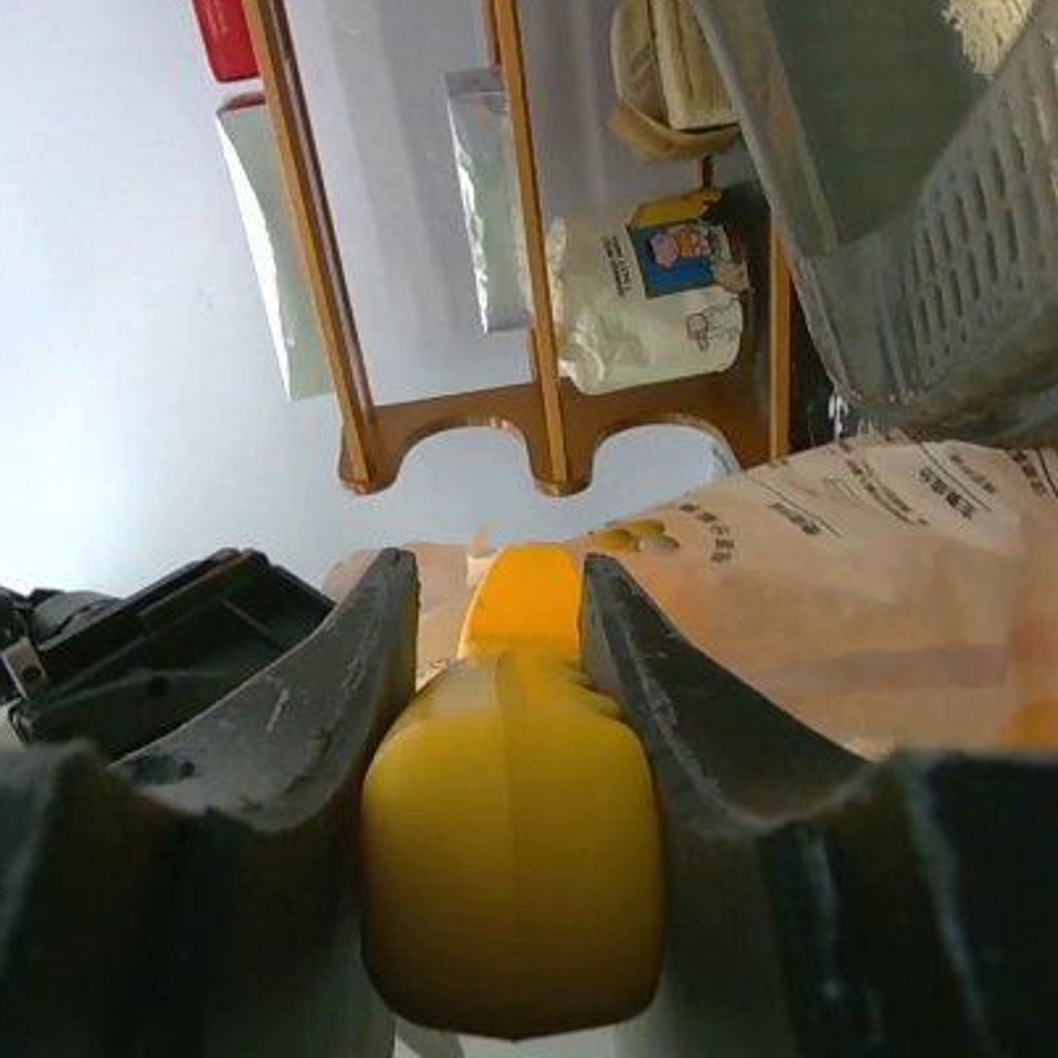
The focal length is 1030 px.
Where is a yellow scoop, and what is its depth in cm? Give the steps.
Position in the image: (514, 854)
Opposite edges: (365, 796), (652, 789)
Size in pixels = √((652 − 365)² + (796 − 789)²) = 287 px
Physical size ≈ 2.1 cm
Distance = focal length × physical size / size in pixels = 1030 × 2.1 / 287 = 7.5 cm
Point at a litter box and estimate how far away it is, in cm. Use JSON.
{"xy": [1032, 240], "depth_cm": 20.8}
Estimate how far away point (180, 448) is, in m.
0.903
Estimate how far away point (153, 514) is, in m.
0.938
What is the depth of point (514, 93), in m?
0.561
